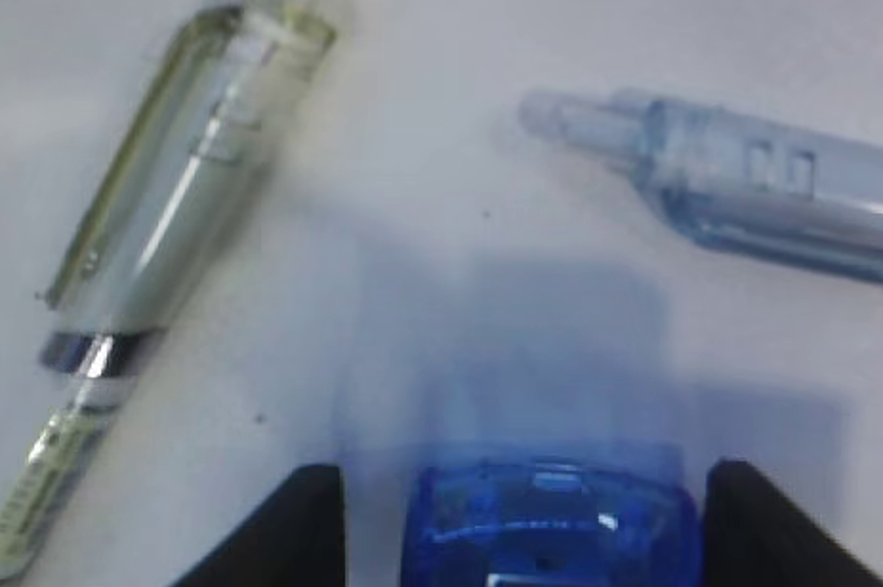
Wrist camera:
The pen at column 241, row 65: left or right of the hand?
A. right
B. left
B. left
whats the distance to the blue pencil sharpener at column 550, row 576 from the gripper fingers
0.010m
